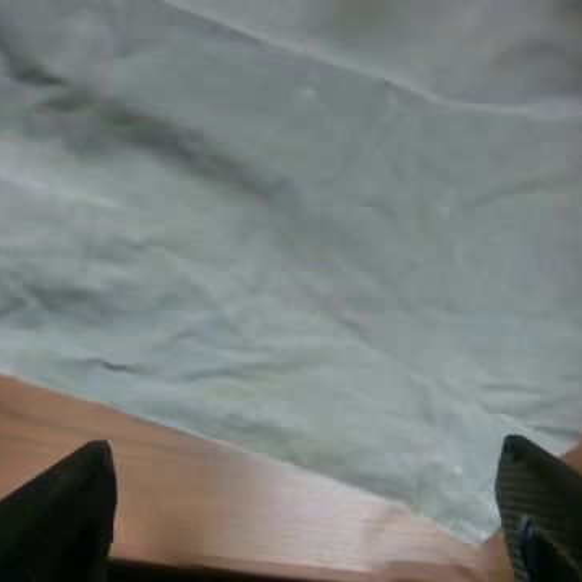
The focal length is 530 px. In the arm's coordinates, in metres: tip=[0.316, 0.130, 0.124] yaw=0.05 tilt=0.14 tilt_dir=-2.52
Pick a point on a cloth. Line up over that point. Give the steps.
Cloth: at (337, 228)
Spot straight below the gripper: (345, 212)
Offset right in the picture ≈ -0.002 m
Offset up in the picture ≈ -0.008 m
Picture right, in the arm's axes = (cos(yaw), sin(yaw)) = (cos(0.05), sin(0.05)) = (0.999, 0.050)
Picture up, in the arm's axes = (-sin(yaw), cos(yaw)) = (-0.050, 0.999)
Move = offset right × picture right + offset up × picture up = -0.002 × (0.999, 0.050) + (-0.008) × (-0.050, 0.999) = (-0.002, -0.008) m
Goal = tip + move = (0.316, 0.130) + (-0.002, -0.008) = (0.314, 0.122) m
Length of the move = √((-0.002)² + (-0.008)²) = 0.008 m
Lined up to begin with (within 0.02 m)? 0.008 < 0.02, so yes
